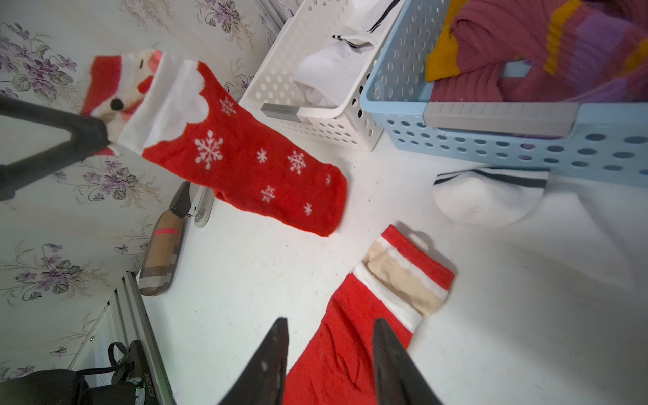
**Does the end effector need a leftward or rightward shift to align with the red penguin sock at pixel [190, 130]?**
Left

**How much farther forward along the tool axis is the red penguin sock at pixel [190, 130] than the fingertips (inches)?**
4.0 in

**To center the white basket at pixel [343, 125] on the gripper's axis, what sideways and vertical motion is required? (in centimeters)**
Right: 1.6 cm / up: 4.6 cm

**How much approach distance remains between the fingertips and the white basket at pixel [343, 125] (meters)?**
0.192 m

